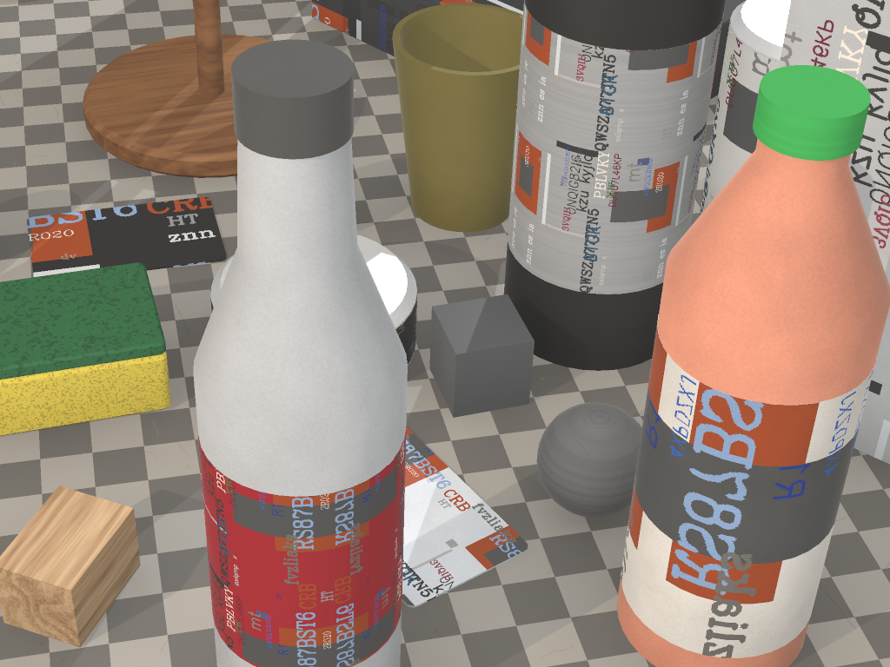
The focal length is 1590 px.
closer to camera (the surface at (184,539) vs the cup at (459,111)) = The surface at (184,539)
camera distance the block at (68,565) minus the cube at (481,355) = -4 inches
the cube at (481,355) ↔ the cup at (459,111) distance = 5 inches
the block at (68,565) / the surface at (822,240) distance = 11 inches
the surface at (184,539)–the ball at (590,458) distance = 6 inches
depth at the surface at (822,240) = 17 inches
